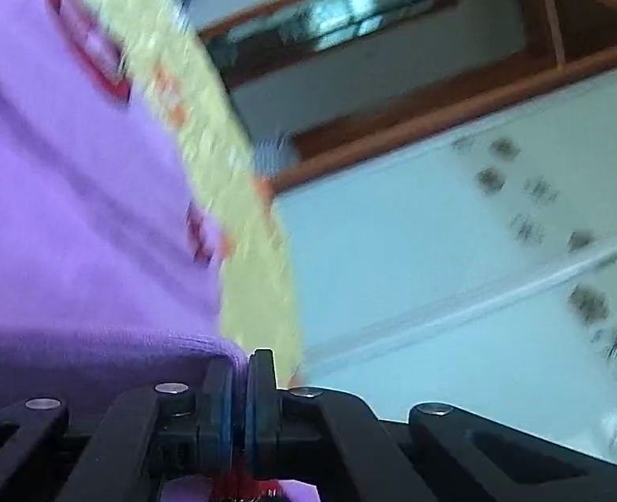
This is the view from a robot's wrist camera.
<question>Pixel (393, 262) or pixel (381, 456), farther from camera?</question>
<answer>pixel (393, 262)</answer>
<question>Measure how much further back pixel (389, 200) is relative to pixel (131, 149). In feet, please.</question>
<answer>4.1</answer>
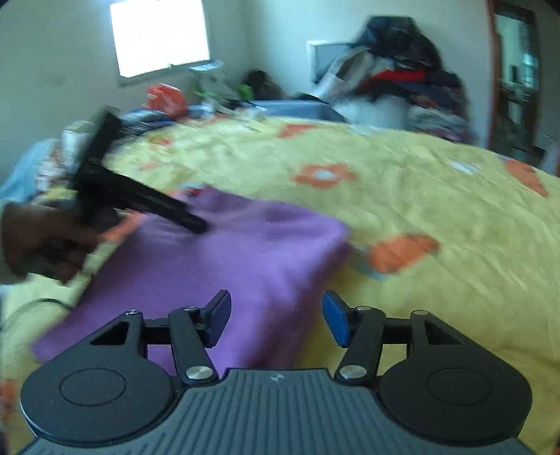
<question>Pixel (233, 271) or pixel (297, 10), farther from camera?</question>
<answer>pixel (297, 10)</answer>
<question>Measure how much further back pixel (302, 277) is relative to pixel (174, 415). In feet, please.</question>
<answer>0.5</answer>
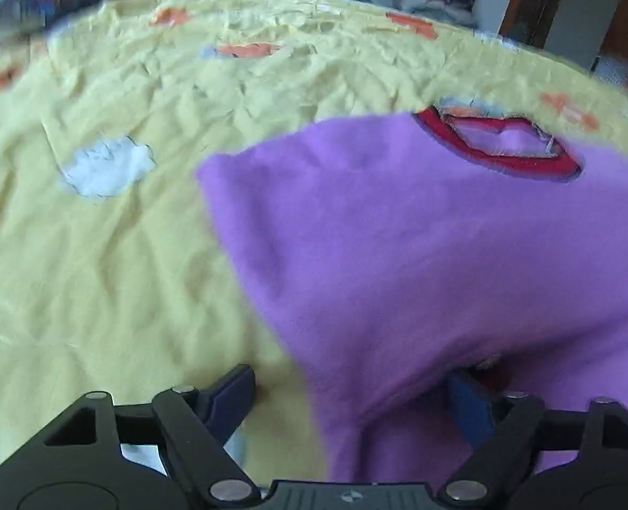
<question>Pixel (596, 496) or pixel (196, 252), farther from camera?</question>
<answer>pixel (196, 252)</answer>
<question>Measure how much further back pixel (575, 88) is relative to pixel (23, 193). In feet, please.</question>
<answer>1.0</answer>
